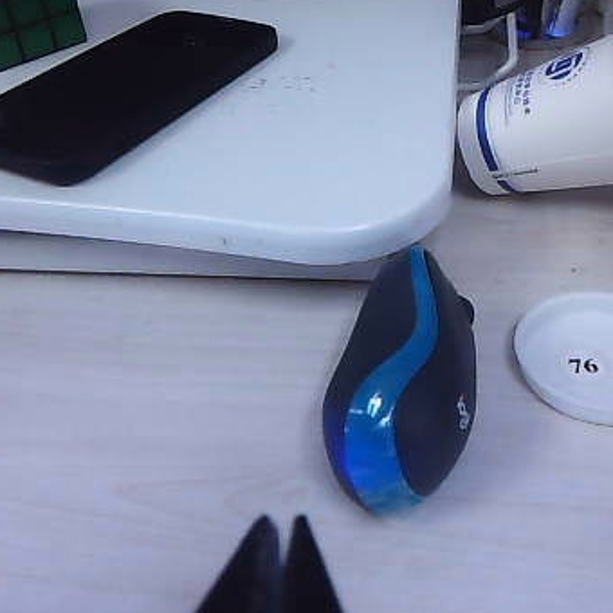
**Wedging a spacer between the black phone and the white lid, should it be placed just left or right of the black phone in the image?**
right

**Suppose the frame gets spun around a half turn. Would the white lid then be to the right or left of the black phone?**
left

